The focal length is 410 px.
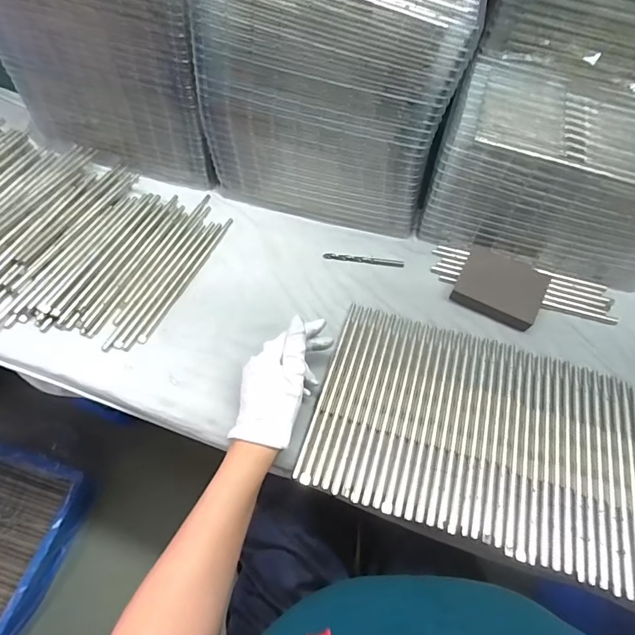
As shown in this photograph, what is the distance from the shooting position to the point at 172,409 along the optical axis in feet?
1.416

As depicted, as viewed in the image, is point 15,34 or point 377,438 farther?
point 15,34

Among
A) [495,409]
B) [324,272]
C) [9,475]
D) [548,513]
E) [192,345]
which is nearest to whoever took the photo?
[548,513]

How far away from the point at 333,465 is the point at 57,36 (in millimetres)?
576

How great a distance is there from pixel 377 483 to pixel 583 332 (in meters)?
0.313

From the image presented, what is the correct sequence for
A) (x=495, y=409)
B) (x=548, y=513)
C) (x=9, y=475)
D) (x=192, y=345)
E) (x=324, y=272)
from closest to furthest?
(x=548, y=513)
(x=495, y=409)
(x=192, y=345)
(x=324, y=272)
(x=9, y=475)

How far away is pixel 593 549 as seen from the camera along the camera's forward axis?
363 millimetres

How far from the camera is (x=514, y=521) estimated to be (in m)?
0.377

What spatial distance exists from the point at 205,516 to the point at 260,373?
12.8 centimetres

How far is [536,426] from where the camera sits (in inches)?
16.51

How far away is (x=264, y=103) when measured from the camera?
46.9cm

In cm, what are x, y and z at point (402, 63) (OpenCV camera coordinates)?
(8.2, -24.8, 40.2)

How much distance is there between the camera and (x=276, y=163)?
53.2 cm

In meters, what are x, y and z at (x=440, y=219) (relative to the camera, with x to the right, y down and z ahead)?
(0.157, -0.126, 0.529)

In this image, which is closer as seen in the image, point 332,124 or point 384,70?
point 384,70

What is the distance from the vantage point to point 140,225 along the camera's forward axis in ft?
1.822

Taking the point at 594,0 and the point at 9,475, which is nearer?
the point at 594,0

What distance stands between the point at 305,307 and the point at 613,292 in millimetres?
382

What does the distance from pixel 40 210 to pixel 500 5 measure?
0.622 metres

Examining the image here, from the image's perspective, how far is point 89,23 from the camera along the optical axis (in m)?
0.460

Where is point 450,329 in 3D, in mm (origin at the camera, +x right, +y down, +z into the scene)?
(156, 14, 485)

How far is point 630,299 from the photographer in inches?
19.94

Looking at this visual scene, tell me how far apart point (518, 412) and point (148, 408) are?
0.385 metres
